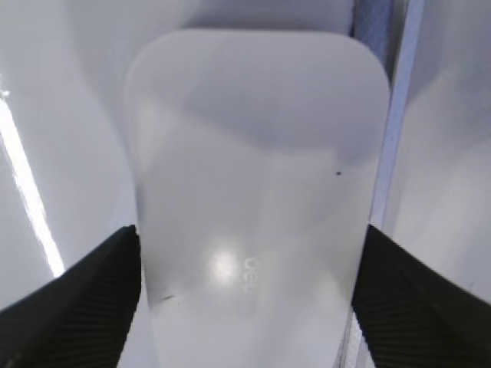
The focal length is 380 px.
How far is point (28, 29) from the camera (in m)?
0.113
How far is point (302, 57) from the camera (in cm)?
9.2
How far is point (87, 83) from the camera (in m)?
0.122
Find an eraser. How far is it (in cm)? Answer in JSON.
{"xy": [253, 153], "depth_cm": 9.9}
